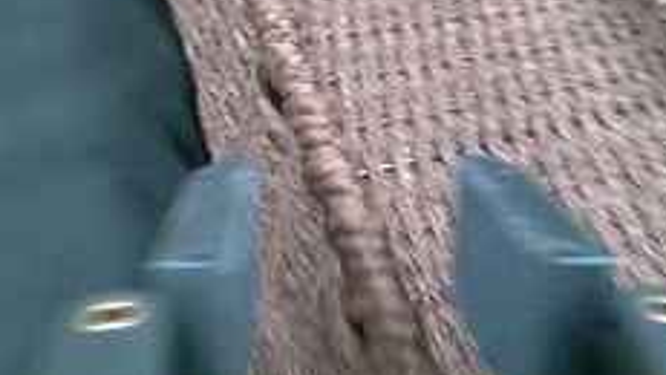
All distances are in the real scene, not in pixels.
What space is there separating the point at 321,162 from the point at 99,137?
155 mm

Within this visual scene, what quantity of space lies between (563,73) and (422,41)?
69 millimetres

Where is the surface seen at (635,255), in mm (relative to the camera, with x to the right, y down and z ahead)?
(120, 27, 256)

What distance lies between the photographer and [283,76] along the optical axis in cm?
10.1

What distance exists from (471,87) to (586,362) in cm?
21.9

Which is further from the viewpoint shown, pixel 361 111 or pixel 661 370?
pixel 361 111

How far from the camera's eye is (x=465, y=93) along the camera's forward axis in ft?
0.920

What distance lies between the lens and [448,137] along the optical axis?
267mm

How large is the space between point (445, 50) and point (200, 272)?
0.240m

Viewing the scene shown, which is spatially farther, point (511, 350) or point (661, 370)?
point (511, 350)

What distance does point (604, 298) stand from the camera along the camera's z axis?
0.074 meters

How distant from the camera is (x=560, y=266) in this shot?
0.074 m

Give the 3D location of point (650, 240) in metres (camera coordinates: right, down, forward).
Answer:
(0.128, 0.021, 0.260)

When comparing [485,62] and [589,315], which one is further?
[485,62]

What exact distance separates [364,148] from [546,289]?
18.4 cm

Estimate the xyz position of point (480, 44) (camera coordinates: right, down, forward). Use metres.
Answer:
(0.069, -0.068, 0.296)

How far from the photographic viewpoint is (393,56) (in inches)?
11.16

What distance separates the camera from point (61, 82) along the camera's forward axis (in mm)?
230

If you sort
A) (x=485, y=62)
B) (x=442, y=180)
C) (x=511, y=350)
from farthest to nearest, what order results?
(x=485, y=62), (x=442, y=180), (x=511, y=350)

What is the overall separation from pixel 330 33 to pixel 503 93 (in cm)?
8.3

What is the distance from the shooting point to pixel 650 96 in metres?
0.300

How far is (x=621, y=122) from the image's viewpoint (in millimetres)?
289

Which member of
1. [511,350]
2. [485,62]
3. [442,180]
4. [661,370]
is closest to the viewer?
[661,370]
